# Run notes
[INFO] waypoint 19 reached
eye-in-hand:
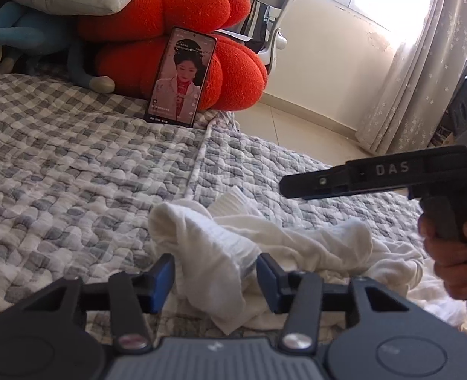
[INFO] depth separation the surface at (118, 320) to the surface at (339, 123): 226.3 centimetres
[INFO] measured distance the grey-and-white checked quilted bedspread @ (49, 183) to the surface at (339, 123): 244.7 centimetres
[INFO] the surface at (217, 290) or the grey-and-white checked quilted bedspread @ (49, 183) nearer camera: The surface at (217, 290)
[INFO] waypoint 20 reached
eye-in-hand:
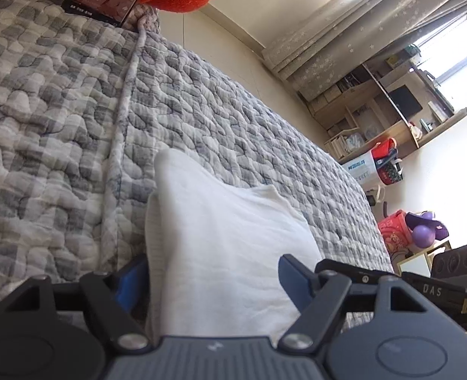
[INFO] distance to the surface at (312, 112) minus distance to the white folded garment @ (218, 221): 236.3 centimetres
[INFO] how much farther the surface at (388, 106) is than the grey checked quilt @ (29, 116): 209.3 centimetres
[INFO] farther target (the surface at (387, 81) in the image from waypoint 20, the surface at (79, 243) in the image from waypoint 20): The surface at (387, 81) in the image from waypoint 20
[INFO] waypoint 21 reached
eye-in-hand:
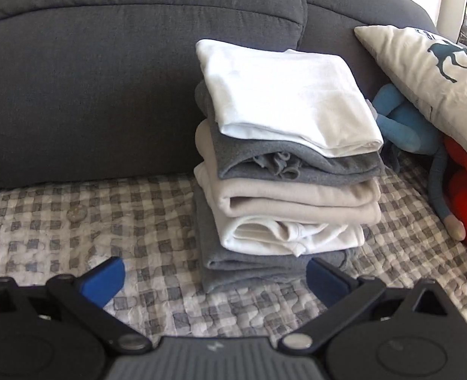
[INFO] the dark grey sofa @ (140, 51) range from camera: 34.5 centimetres
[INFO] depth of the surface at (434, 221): 39.2 centimetres
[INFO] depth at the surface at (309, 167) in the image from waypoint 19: 43.7 centimetres
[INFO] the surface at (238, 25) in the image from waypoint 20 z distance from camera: 205.7 centimetres
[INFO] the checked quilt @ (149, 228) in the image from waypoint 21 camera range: 35.9 centimetres
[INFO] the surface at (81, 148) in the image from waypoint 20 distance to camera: 16.7 centimetres
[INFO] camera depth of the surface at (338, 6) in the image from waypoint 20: 173.8 centimetres
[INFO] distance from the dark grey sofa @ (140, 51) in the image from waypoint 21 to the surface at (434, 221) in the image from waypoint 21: 53.7 centimetres
